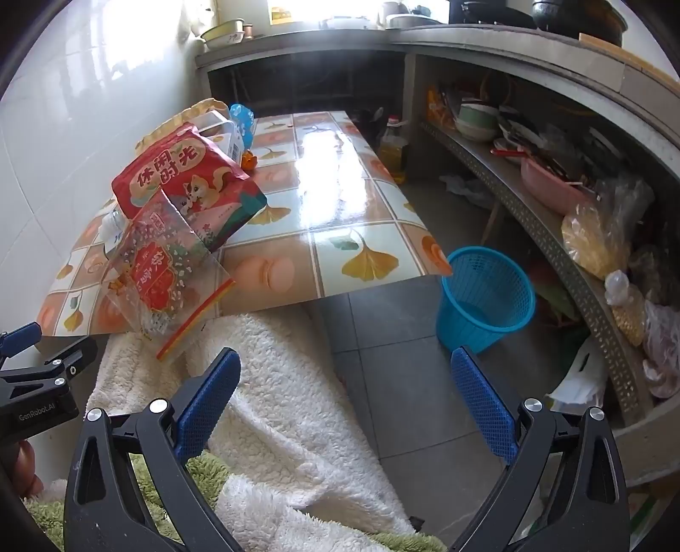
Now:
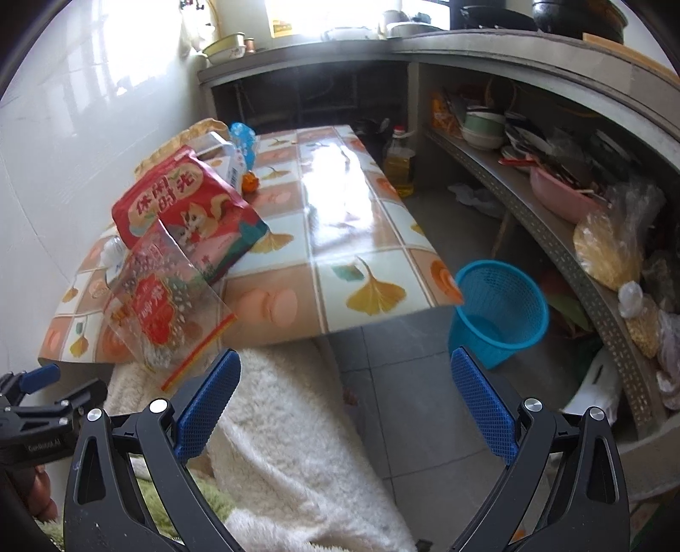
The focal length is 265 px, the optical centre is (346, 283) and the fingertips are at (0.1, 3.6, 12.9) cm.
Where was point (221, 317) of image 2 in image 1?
[219, 283]
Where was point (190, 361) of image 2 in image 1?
[187, 325]
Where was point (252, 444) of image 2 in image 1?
[250, 406]
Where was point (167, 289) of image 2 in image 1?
[168, 255]
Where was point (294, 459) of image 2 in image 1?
[291, 421]
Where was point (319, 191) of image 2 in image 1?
[314, 171]
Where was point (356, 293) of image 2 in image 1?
[351, 261]
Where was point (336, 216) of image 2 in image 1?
[331, 193]
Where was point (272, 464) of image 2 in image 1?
[269, 425]
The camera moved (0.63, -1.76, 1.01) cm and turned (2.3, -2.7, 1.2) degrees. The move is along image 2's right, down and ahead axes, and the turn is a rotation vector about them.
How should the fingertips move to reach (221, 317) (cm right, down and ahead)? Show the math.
Match in image 1: (219, 283)
Lens distortion: too large to triangulate
Depth by eye ≈ 19.5 cm
Right of the camera ≈ -10.1 cm
Down from the camera ≈ 2.7 cm
From the fingertips = (right, down, depth) − fingertips = (-10.1, 2.7, 19.5) − (0.1, 3.6, 12.9) = (-10.2, -0.9, 6.6) cm
Between the fingers? no
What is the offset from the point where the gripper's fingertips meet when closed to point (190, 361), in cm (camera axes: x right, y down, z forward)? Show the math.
Match in image 1: (187, 325)
Lens distortion: too large to triangulate
Depth by eye ≈ 18.0 cm
Right of the camera ≈ -12.6 cm
Down from the camera ≈ 6.2 cm
From the fingertips = (right, down, depth) − fingertips = (-12.6, 6.2, 18.0) − (0.1, 3.6, 12.9) = (-12.7, 2.6, 5.1) cm
Between the fingers? no
